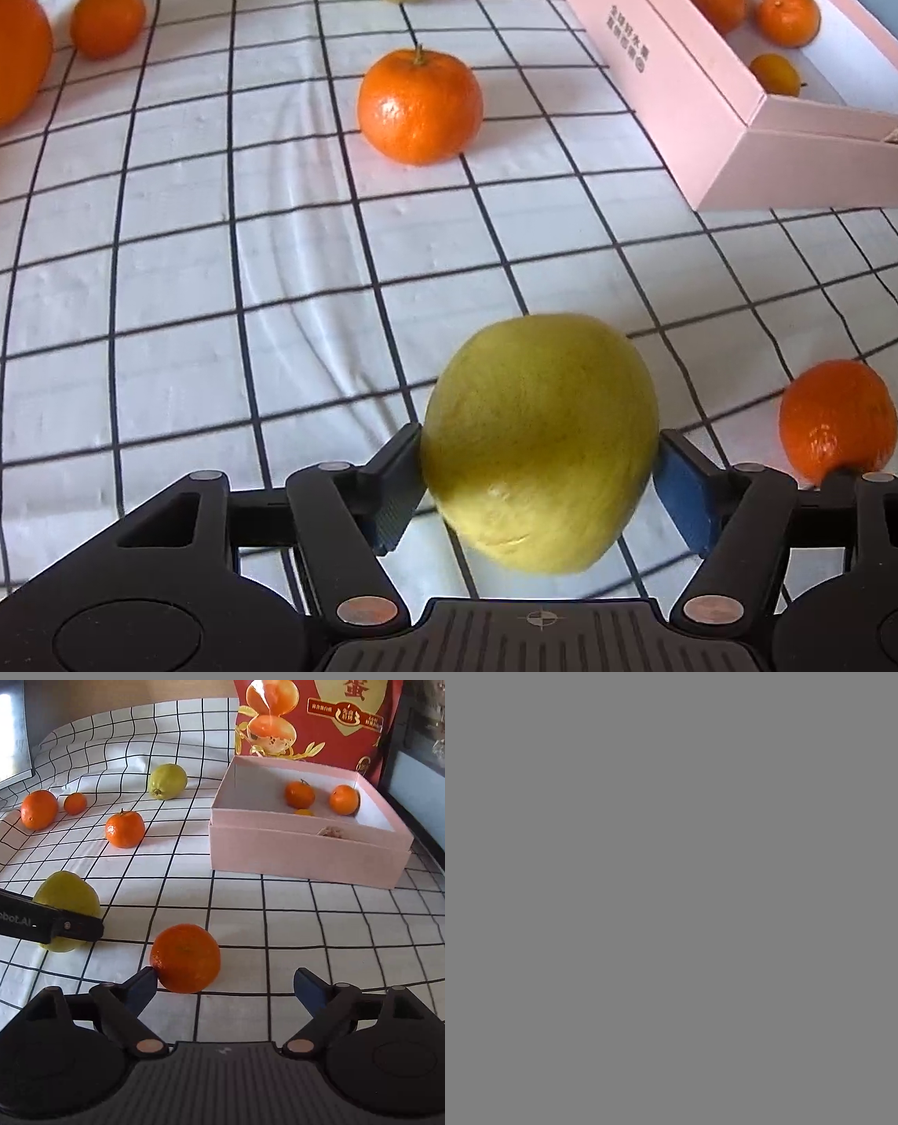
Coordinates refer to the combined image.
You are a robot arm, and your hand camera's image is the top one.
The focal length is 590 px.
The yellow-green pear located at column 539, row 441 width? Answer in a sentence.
The yellow-green pear located at column 539, row 441 is roughly 5.1 cm across.
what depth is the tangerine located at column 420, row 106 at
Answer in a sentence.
The tangerine located at column 420, row 106 is at a depth of 20.1 cm.
